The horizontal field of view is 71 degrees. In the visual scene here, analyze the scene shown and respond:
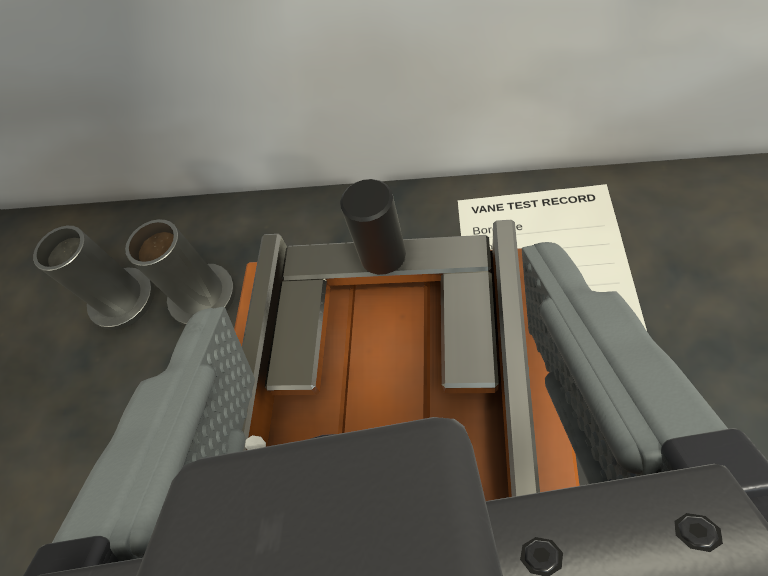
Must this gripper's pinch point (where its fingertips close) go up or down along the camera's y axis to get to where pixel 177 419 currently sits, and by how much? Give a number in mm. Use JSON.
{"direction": "down", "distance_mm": 19}

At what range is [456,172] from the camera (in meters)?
0.580

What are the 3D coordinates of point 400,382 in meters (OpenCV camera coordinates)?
(0.008, 0.043, 0.247)

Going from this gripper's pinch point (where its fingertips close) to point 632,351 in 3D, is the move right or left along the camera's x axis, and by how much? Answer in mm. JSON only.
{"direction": "right", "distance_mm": 48}

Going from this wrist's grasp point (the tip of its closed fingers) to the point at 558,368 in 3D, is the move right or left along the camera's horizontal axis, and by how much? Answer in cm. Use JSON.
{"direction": "right", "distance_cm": 4.3}

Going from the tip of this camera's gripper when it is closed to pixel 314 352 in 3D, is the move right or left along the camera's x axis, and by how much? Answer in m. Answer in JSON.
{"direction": "left", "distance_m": 0.029}

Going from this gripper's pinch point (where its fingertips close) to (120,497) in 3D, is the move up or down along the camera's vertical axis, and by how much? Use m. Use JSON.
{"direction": "down", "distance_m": 0.029}

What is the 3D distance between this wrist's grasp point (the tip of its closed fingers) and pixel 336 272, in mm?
103

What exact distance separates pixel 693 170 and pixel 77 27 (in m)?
0.572

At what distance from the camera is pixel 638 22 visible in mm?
421

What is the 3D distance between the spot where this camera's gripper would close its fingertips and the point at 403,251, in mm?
95

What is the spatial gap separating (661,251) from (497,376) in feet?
1.151

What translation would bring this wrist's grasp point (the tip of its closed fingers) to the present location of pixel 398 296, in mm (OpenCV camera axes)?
(8, -4, 111)

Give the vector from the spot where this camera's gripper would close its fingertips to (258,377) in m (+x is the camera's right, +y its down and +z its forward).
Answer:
(-0.053, 0.030, 0.077)

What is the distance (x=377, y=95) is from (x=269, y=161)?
5.86 inches

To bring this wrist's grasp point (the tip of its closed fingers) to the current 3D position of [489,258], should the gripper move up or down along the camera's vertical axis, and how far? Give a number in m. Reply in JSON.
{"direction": "up", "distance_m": 0.022}

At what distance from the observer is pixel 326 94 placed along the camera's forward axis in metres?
0.496

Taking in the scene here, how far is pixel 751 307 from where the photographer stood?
1.498 feet

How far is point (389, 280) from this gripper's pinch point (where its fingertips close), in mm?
100

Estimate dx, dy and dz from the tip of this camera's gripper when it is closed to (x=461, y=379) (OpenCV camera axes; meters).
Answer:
(0.033, 0.029, 0.064)
